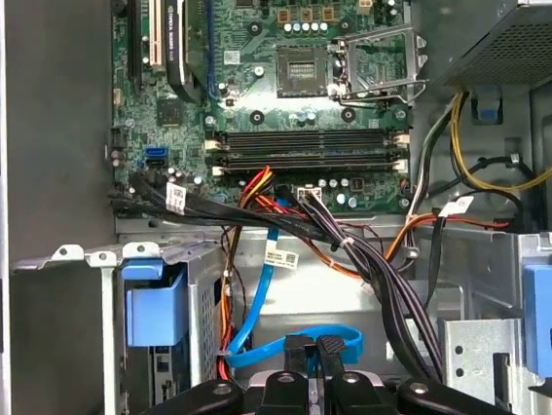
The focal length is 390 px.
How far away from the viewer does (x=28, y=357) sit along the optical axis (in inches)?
8.23

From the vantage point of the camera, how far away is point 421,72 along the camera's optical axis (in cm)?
29.4

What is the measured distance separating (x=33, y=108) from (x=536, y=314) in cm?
26.2

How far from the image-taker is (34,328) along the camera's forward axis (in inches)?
8.54

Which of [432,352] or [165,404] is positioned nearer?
[165,404]

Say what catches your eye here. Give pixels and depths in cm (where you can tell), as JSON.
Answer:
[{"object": "blue wire", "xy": [260, 292]}, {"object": "motherboard", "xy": [271, 73], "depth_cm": 31.9}]

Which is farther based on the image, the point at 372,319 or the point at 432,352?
the point at 372,319

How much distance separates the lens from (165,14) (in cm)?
25.3

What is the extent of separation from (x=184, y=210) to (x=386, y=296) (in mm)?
136

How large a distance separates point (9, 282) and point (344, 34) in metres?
0.29

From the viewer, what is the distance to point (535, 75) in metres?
0.27

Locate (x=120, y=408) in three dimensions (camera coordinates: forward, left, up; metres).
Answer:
(0.182, 0.073, -0.094)

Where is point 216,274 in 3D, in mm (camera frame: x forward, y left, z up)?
(248, 38, -43)

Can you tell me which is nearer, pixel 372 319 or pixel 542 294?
pixel 542 294

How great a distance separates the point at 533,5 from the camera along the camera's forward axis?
0.570 feet

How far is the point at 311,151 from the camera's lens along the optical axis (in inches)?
12.21

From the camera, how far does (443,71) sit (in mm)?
260

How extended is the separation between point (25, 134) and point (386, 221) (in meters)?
0.25
